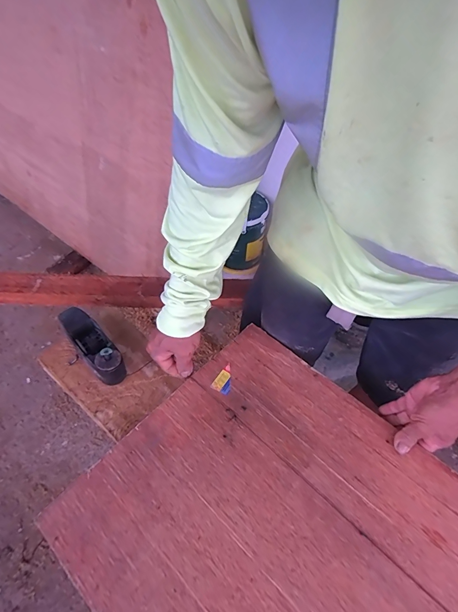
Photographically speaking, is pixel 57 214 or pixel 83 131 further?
pixel 57 214

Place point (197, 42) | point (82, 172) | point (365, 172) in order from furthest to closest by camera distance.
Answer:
1. point (82, 172)
2. point (365, 172)
3. point (197, 42)

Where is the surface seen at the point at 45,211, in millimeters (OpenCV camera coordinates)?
(-764, -391, 1371)

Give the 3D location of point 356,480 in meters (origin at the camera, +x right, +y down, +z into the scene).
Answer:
(0.169, 0.232, 0.438)

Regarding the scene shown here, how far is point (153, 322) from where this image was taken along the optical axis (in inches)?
48.28

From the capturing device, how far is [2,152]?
1437 millimetres

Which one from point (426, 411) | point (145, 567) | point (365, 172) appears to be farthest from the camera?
point (426, 411)

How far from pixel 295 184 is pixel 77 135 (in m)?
0.920

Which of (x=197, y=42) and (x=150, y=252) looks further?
(x=150, y=252)

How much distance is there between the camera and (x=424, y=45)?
155 millimetres

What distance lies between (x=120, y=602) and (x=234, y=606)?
11.8cm

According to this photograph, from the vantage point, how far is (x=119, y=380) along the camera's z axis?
50.3 cm

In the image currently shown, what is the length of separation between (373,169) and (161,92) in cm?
74.0

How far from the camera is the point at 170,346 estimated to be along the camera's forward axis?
1.580 feet

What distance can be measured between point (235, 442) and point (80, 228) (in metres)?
1.092

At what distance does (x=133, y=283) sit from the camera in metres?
0.636

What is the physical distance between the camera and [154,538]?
1.232ft

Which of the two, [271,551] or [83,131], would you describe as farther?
[83,131]

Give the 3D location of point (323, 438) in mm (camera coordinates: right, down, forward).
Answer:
(134, 187, 467)

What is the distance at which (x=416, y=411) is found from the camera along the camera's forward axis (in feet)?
1.452

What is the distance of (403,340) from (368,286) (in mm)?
156

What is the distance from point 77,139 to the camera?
3.486 feet

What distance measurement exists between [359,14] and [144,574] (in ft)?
1.620
